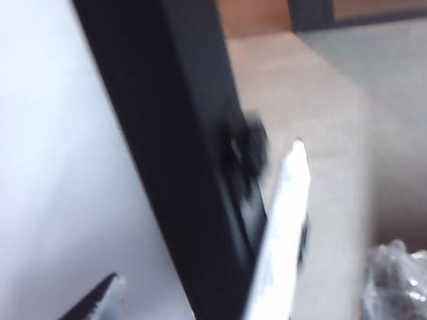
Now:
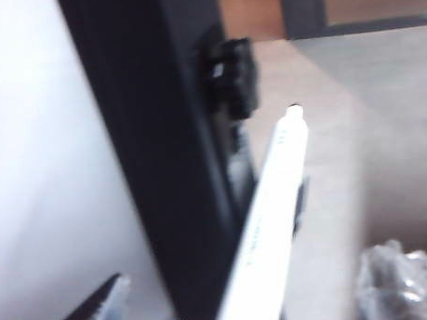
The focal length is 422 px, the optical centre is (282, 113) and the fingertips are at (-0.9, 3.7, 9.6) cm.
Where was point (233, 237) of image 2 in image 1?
[247, 272]
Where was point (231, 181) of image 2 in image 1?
[244, 223]
